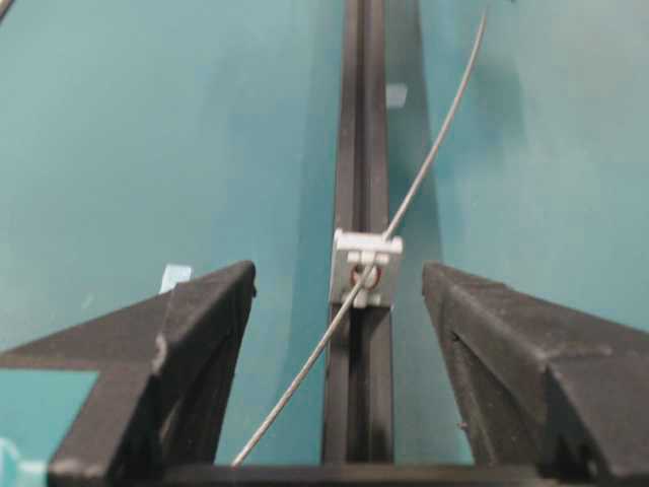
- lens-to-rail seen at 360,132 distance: 27.0 centimetres
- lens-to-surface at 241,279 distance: 13.3 centimetres
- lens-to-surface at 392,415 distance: 18.6 centimetres
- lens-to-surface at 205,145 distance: 30.8 centimetres
